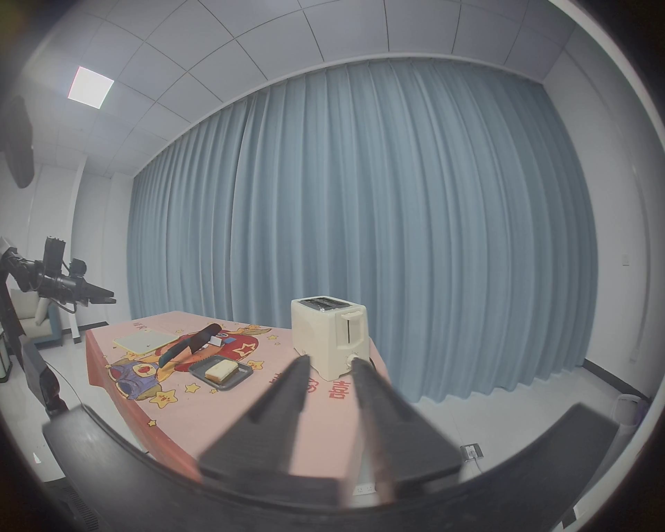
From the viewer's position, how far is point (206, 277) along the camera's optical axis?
4.961 feet

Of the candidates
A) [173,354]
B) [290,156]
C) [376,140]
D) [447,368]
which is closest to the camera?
[173,354]

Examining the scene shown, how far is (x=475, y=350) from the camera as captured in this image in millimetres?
943

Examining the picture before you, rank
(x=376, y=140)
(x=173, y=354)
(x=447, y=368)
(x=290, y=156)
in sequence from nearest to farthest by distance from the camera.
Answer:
(x=173, y=354) < (x=447, y=368) < (x=376, y=140) < (x=290, y=156)

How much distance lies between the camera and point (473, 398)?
921 millimetres

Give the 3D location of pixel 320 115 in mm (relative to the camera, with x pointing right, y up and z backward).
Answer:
(-82, 1214, -1201)

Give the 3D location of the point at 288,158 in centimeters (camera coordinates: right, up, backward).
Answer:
(-33.5, 84.6, -127.6)

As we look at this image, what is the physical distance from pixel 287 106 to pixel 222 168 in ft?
2.746

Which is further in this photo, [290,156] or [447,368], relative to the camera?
[290,156]

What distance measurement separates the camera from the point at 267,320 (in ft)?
4.466

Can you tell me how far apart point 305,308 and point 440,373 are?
1.166 metres

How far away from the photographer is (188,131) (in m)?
1.691

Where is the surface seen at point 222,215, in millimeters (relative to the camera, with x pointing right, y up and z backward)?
(-964, 441, -1429)

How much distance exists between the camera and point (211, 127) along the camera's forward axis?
1553mm

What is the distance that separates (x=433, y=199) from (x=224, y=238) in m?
1.614

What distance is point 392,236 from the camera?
1.085m

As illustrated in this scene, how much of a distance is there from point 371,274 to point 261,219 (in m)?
0.935

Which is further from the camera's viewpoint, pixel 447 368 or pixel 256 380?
pixel 447 368

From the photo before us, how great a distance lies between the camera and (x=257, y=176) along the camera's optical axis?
1319 millimetres

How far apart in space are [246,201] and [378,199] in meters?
1.047

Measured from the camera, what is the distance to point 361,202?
44.08 inches

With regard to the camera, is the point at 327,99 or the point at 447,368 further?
the point at 327,99

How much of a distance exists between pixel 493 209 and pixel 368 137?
0.990 meters
